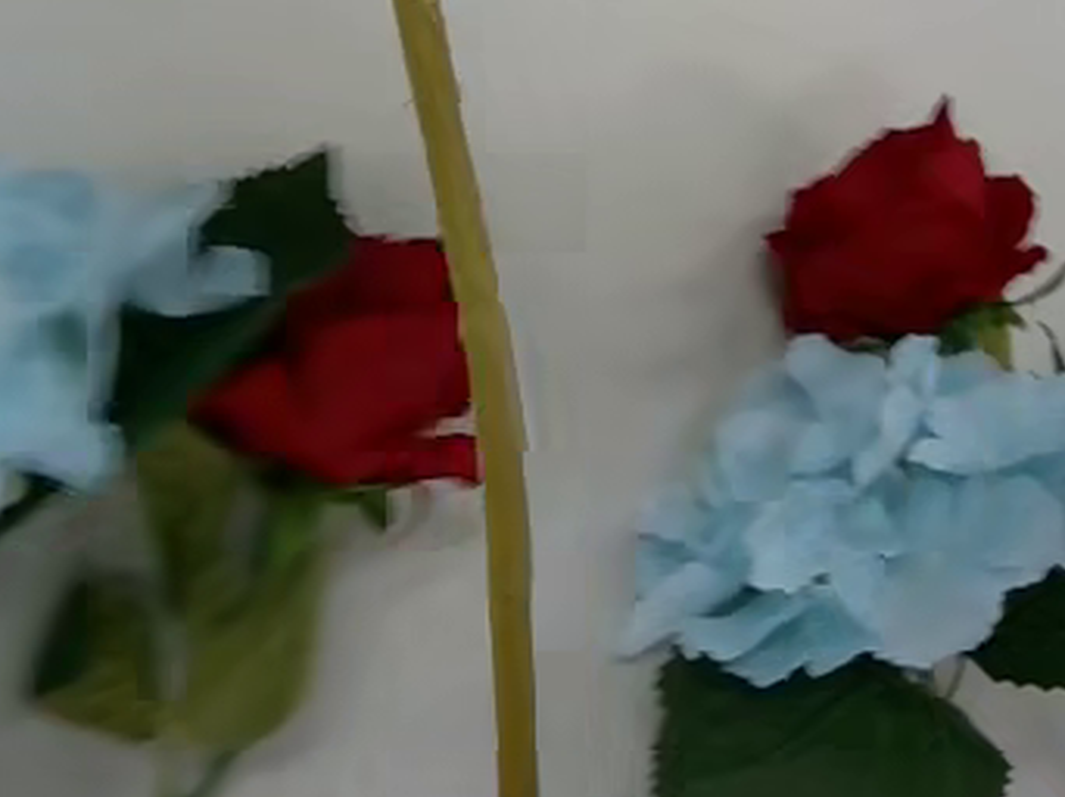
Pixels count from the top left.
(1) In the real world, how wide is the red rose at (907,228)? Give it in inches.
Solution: 2.3 in
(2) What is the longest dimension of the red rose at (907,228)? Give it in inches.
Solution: 3.3 in
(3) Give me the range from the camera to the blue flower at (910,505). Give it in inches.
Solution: 13.1 in
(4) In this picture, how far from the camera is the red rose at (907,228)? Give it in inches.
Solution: 14.4 in
